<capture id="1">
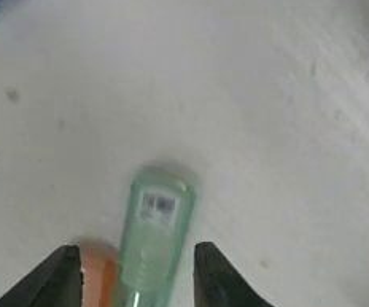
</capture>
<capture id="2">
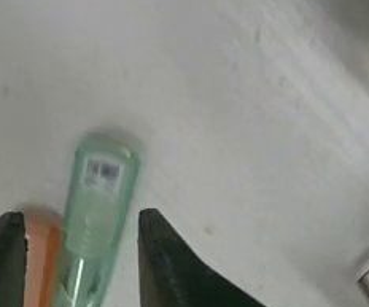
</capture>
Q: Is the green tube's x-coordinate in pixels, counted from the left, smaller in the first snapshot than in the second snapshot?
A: no
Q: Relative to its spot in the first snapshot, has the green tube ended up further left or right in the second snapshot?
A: left
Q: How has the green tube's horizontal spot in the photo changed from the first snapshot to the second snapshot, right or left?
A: left
